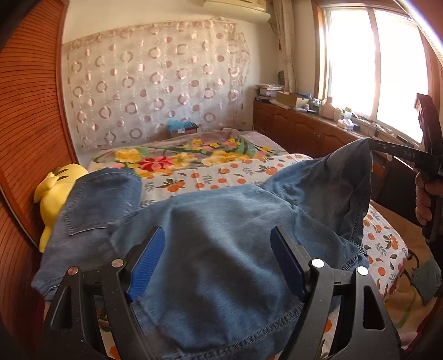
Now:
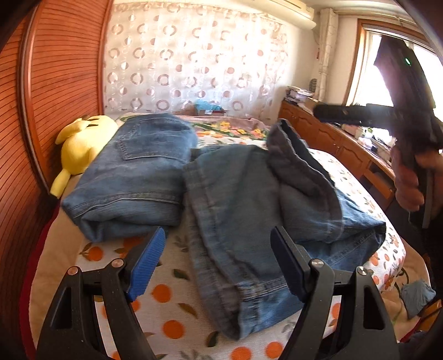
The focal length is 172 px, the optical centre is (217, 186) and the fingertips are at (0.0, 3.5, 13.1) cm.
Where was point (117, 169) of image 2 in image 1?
[62, 250]
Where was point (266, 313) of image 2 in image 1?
out of view
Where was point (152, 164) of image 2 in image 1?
[87, 239]
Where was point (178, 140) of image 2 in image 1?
[113, 202]
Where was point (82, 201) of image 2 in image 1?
[43, 283]
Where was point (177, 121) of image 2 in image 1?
[117, 174]
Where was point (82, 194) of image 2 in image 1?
[41, 277]
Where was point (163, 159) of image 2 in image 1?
[97, 232]
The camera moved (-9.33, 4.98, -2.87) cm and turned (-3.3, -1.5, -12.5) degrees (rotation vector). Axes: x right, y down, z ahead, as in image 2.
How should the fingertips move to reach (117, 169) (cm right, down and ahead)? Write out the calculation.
Same point in image 1: (62, 250)
Lens distortion: too large to triangulate
Estimated depth ≈ 17.9 cm
Right of the camera ≈ -11.9 cm
Down from the camera ≈ -1.9 cm
Offset = (right, down, depth) − fingertips = (-11.9, -1.9, 17.9) − (0.0, 3.5, 13.1) = (-11.9, -5.4, 4.8) cm
Between the fingers? no
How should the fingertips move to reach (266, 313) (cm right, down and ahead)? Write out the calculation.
Same point in image 1: out of view, so can't triangulate
Estimated depth ≈ 11.4 cm
Right of the camera ≈ 4.2 cm
Down from the camera ≈ 11.0 cm
Offset = (right, down, depth) − fingertips = (4.2, 11.0, 11.4) − (0.0, 3.5, 13.1) = (4.2, 7.5, -1.7) cm
Between the fingers? no
